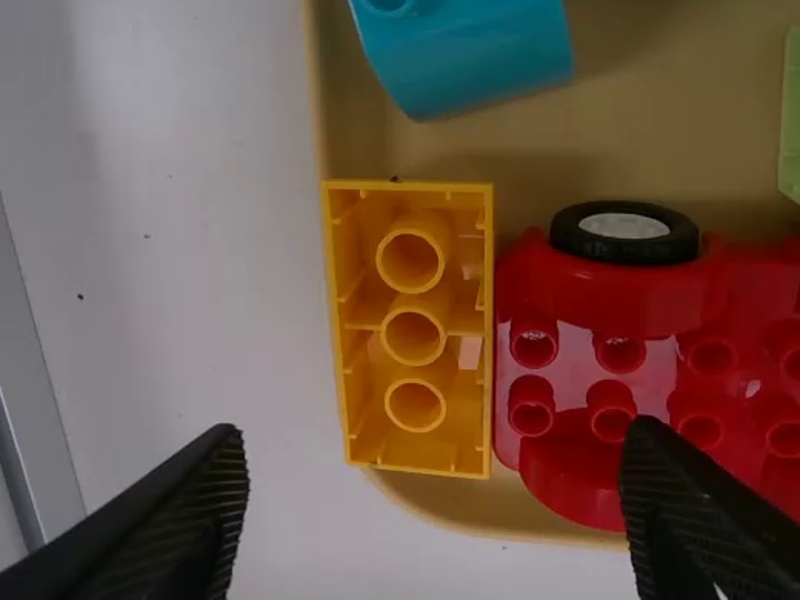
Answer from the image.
1. How wide do my fingers need to spread to hold the yellow brick in cm?
3.3
2. What is the depth value of the yellow brick in cm?
12.3
